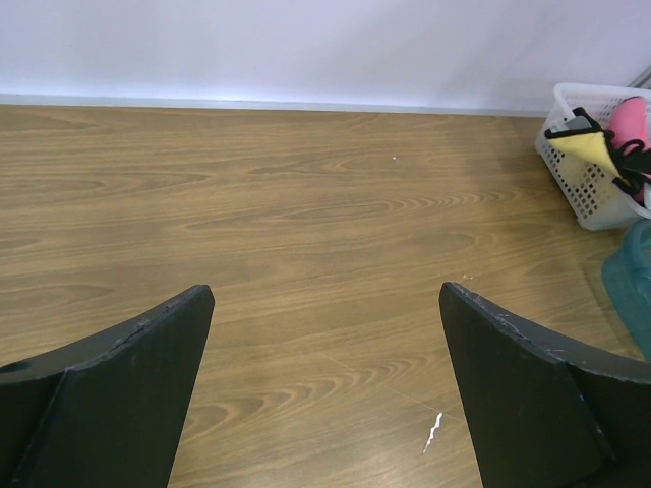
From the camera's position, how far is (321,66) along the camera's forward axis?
1.921ft

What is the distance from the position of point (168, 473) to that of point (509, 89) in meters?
0.81

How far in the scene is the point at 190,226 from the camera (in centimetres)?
46.7

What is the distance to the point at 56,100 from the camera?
0.51 m

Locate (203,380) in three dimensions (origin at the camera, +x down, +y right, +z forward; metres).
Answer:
(0.139, -0.123, 0.390)

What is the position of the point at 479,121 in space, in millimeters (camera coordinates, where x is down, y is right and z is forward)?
(-218, 276, 719)

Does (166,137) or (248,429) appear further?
(166,137)

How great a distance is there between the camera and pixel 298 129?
591 mm

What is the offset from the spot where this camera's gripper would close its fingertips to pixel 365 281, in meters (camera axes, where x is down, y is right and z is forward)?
(0.032, 0.049, 0.345)

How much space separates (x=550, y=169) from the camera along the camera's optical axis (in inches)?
26.98

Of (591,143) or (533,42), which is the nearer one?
(591,143)

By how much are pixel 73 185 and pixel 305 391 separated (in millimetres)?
352

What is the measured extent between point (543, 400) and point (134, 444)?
0.09 meters

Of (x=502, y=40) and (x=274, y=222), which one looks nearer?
(x=274, y=222)

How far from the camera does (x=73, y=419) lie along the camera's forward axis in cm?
6.9

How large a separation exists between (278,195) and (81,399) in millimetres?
460

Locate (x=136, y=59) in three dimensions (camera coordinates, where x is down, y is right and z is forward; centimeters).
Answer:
(-23.3, -24.6, 50.6)

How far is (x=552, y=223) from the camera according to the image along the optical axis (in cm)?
63.8

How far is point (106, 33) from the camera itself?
0.47 m

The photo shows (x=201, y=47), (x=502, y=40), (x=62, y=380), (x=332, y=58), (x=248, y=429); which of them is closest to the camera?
(x=62, y=380)

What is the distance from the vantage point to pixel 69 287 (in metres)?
0.40

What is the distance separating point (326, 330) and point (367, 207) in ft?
0.62

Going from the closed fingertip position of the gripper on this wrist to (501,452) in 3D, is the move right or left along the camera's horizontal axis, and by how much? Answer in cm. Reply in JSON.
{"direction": "right", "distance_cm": 4.6}

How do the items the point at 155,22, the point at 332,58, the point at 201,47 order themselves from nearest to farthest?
the point at 155,22, the point at 201,47, the point at 332,58

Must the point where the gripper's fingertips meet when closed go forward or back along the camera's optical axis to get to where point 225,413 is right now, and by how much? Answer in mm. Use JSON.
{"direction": "forward", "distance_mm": 231}

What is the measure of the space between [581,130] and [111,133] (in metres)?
0.63

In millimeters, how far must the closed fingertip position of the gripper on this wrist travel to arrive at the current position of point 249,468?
298
